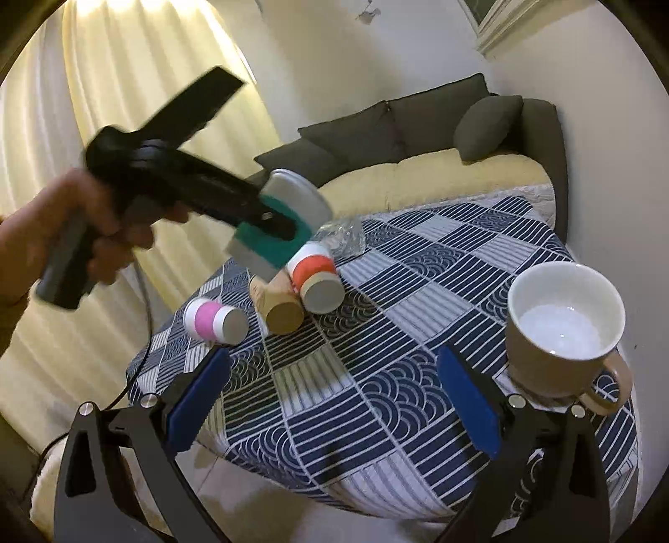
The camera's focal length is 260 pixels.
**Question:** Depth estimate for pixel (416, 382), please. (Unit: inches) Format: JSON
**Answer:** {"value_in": 7.9}

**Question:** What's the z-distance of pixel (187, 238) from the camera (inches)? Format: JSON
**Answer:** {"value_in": 41.3}

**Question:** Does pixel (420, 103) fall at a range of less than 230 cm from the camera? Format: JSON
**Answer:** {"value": true}

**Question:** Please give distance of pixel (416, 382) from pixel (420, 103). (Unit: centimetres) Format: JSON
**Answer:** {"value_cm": 127.2}

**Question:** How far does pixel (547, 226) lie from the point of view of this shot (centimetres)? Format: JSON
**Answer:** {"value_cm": 28.7}

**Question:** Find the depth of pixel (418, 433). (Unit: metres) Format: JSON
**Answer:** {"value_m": 0.160}

